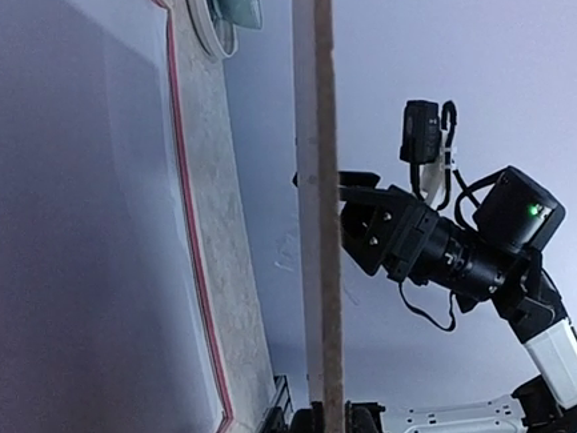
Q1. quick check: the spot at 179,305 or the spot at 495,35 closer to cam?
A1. spot at 179,305

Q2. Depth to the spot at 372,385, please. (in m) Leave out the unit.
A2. 0.778

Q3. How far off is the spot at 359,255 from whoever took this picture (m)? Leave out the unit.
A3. 0.380

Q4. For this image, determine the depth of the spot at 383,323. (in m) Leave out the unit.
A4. 0.777

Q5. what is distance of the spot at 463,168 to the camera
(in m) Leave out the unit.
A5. 0.761

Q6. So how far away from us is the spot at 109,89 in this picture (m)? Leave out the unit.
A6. 0.327

